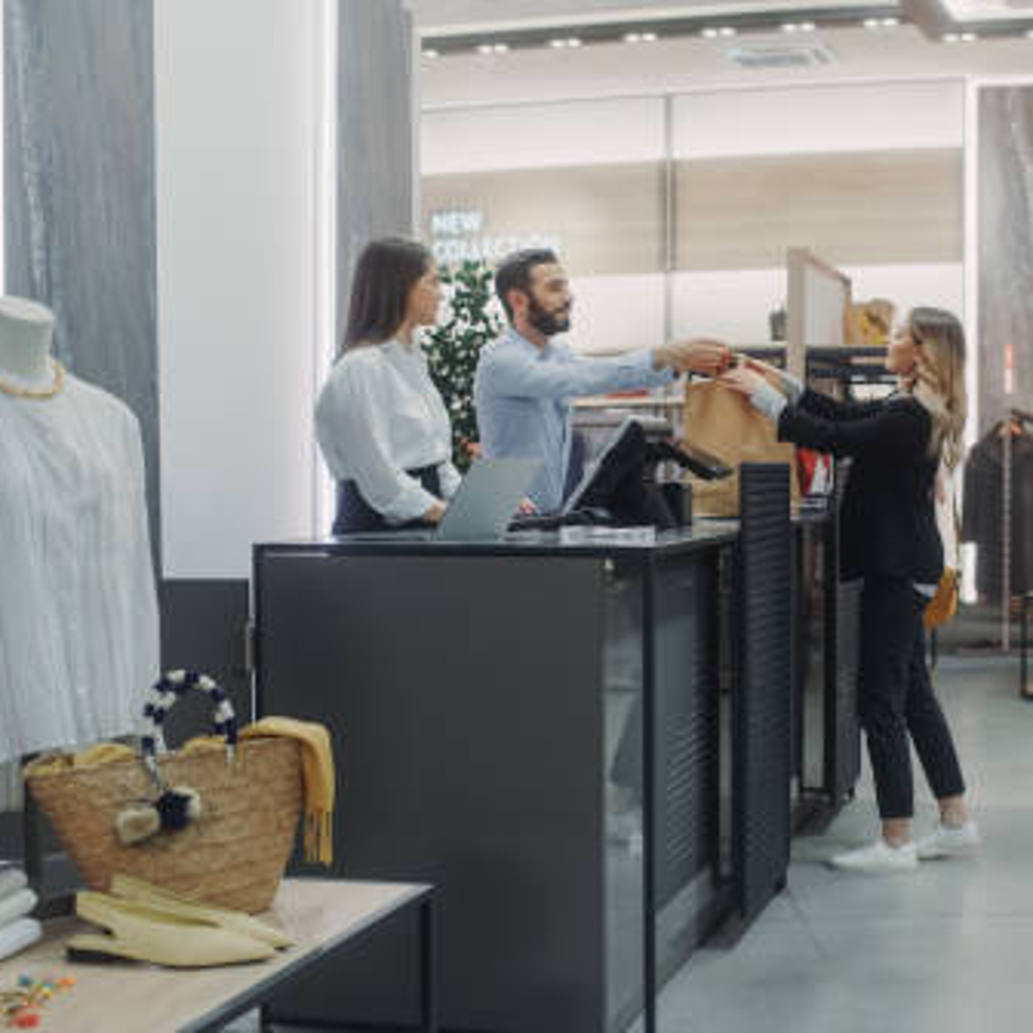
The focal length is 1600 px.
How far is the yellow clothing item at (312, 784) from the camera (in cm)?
234.4
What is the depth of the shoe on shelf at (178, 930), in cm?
206.6
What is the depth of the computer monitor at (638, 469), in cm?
365.2
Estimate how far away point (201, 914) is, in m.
2.13
